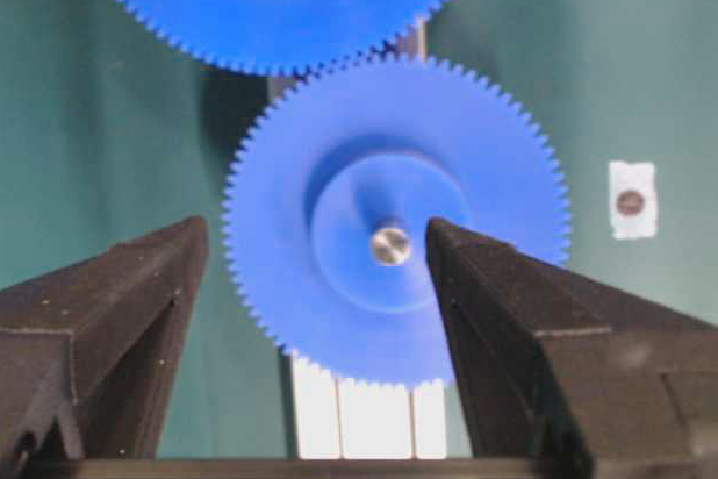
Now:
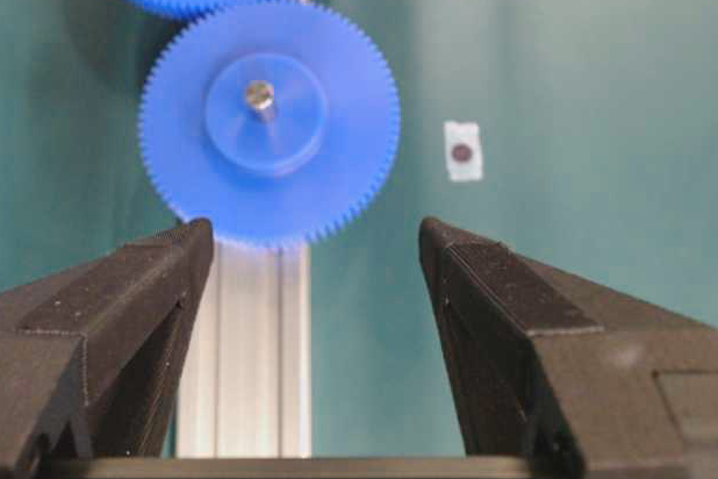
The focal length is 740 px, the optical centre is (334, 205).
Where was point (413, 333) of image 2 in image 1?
hidden
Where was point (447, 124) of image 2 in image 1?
[613, 165]
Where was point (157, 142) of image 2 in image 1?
[250, 265]
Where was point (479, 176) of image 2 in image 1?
[652, 231]
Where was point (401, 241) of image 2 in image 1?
hidden
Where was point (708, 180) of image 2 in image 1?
out of view
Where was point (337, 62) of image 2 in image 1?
[484, 151]
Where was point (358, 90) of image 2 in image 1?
[514, 191]
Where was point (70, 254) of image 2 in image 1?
hidden
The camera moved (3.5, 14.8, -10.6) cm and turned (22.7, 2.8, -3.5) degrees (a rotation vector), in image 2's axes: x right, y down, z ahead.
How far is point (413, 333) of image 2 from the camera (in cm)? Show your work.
In image 1: hidden, so can't triangulate
Depth ~ 36.2 cm
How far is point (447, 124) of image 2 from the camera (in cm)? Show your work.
In image 1: (613, 165)
Lens distortion: small
Without the rotation = (613, 165) rotated by (-22.7, -2.8, 3.5) degrees = (581, 484)
Parallax in y = 484 - 124 = 360 px
Pixels from centre = 484 - 205 = 279 px
Depth = (focal length * move down - pixels from centre * move ahead) / parallax = (740 * 14.8 - 279 * (-10.6)) / 360 = (10952 - (-2957.4)) / 360 = 13909.4 / 360 = 38.6 cm
